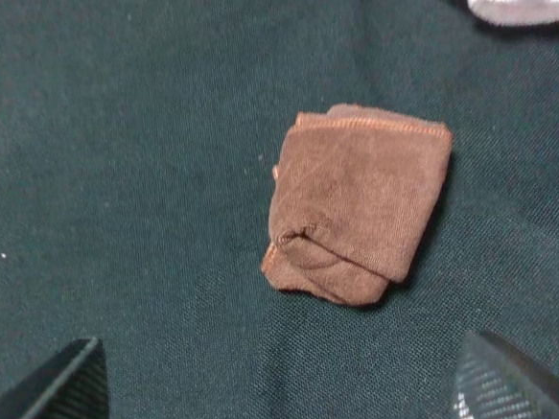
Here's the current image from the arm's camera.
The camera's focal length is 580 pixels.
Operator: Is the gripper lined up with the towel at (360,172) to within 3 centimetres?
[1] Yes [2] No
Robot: [2] No
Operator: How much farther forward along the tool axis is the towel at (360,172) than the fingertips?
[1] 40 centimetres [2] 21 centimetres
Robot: [2] 21 centimetres
